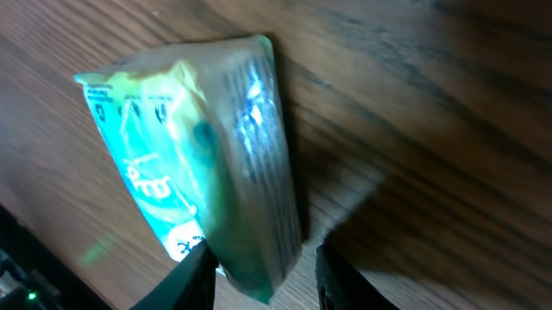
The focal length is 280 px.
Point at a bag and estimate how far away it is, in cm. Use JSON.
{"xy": [183, 100], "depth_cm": 5.6}
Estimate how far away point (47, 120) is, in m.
0.165
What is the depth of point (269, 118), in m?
0.069
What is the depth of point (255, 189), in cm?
6.9
